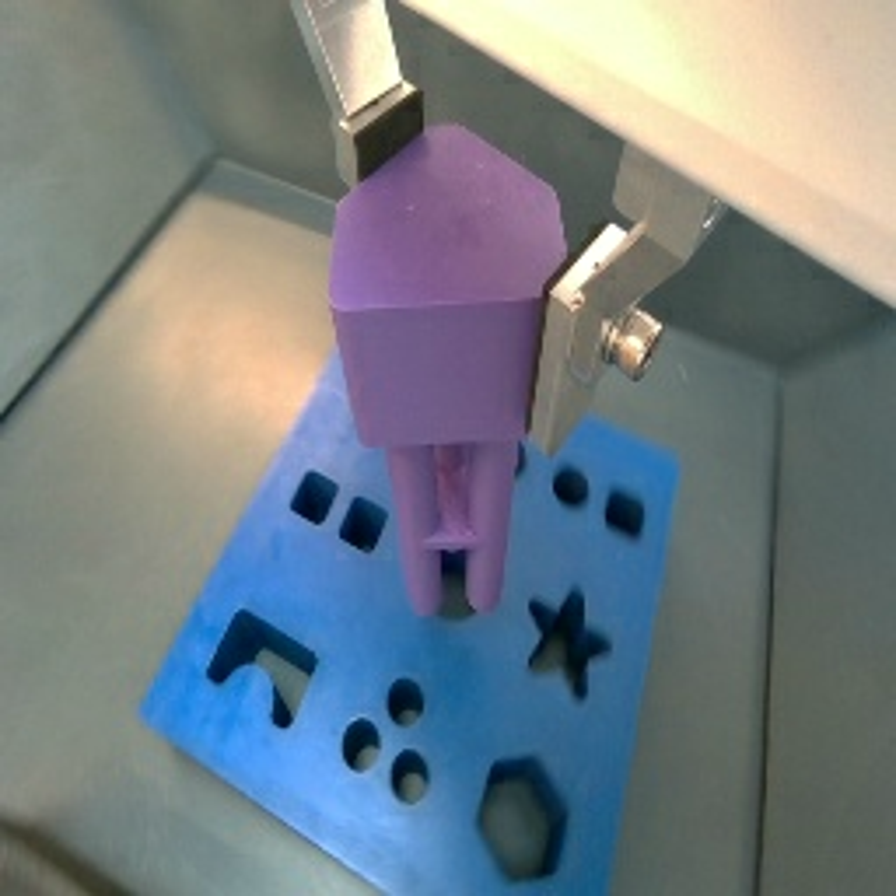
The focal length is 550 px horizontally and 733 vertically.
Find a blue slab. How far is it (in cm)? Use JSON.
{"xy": [404, 754], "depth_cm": 26.2}
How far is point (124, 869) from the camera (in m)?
0.277
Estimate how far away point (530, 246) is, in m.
0.119
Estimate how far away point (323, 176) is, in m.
0.495
